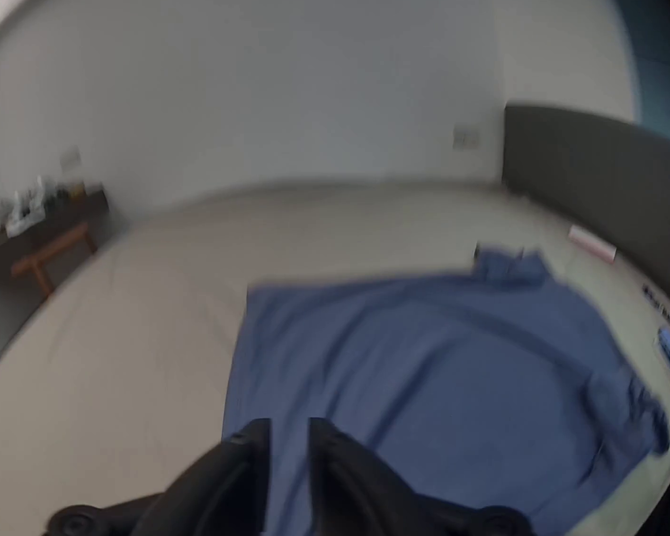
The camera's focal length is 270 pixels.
depth from camera for pixel (233, 267)
(in m) 0.579 m
depth from camera for pixel (461, 238)
(in m) 0.696 m
depth from camera for pixel (381, 478)
(in m) 0.060 m
depth from camera for pixel (259, 391)
(in m) 0.294 m
depth from camera for pixel (215, 309)
(in m) 0.444 m
depth from camera for pixel (87, 447)
(in m) 0.183 m
Next, the distance between pixel (233, 267) and pixel (259, 391). (in m) 0.353 m
